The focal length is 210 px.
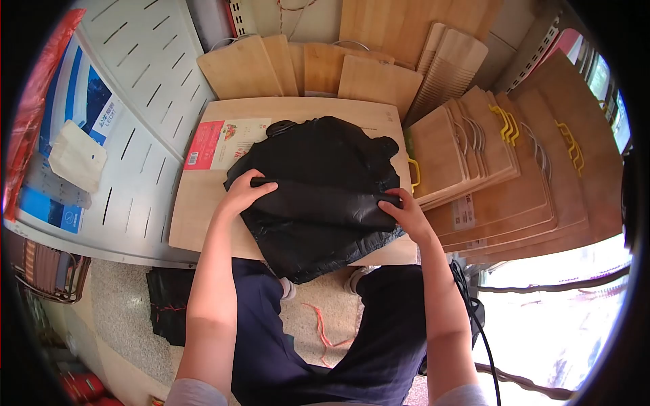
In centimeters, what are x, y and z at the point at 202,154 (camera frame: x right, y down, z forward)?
(-36.1, -14.4, 54.8)

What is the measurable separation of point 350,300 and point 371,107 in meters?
0.74

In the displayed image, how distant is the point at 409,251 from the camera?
1.574 feet

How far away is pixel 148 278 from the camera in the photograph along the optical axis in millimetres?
718

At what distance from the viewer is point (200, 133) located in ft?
1.87

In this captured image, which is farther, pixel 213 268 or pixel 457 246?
pixel 457 246

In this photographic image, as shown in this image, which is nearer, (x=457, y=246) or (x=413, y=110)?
(x=457, y=246)

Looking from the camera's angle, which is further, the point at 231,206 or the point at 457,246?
the point at 457,246

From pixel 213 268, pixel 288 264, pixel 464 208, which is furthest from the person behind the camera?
pixel 464 208

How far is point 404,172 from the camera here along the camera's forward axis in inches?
21.21

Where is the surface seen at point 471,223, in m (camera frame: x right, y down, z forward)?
(0.468, 0.068, 0.522)

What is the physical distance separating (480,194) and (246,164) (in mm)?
824

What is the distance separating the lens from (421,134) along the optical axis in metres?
0.57

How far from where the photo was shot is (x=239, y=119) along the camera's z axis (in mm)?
591

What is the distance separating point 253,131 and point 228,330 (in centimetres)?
51.8

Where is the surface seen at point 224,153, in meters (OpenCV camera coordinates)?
(-0.280, -0.141, 0.550)

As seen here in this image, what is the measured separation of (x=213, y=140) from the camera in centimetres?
56.4

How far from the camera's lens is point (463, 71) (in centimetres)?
45.1

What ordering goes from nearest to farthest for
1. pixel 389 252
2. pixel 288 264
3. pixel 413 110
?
pixel 288 264
pixel 389 252
pixel 413 110

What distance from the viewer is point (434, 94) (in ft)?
1.93

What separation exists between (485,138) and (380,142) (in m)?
0.32

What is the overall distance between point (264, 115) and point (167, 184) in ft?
1.24

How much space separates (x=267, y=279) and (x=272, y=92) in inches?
24.66
